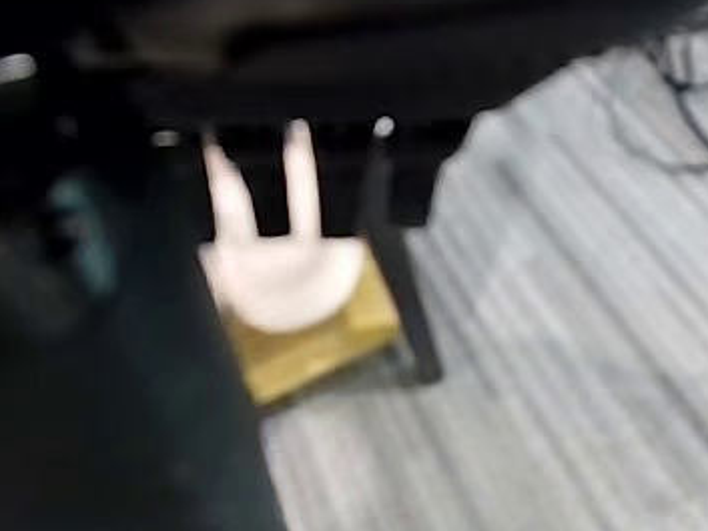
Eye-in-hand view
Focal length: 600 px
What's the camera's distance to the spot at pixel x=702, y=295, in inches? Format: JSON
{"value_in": 22.9}

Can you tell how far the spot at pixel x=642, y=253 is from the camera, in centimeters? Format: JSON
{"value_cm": 61.2}

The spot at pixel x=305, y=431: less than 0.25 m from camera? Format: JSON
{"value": false}

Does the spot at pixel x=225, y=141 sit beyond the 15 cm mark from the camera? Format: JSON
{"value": false}

